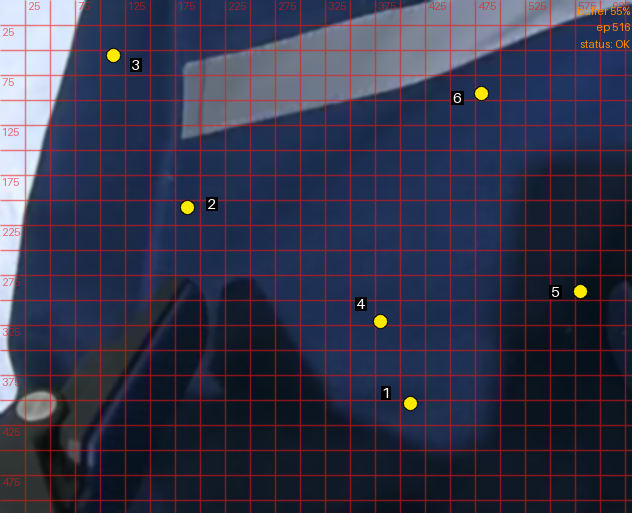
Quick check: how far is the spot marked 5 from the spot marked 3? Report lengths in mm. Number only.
149
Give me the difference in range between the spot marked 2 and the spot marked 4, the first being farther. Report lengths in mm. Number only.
22
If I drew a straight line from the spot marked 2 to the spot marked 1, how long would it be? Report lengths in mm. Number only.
70
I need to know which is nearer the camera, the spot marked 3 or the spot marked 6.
spot marked 6
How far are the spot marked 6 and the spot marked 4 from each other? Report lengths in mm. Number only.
58
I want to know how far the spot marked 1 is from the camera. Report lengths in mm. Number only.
117
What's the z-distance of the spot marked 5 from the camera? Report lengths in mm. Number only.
113
